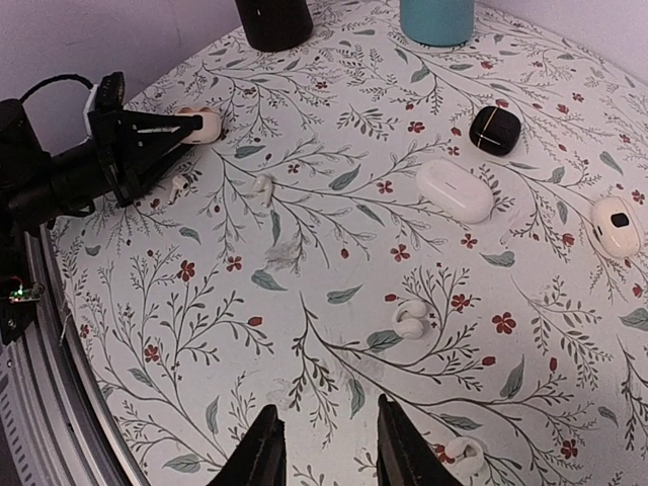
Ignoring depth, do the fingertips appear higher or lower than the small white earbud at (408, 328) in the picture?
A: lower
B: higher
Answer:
A
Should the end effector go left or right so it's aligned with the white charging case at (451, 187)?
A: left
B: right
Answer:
B
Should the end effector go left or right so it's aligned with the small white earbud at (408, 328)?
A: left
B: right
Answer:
B
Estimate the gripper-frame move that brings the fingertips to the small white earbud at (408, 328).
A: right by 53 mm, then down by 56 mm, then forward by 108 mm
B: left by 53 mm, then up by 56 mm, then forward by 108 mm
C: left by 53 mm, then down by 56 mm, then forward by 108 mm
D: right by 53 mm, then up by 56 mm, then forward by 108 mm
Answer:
A
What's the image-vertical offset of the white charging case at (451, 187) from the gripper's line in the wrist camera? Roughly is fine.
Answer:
Up by 18 mm
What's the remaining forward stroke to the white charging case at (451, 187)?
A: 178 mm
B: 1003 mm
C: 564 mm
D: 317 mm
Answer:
A
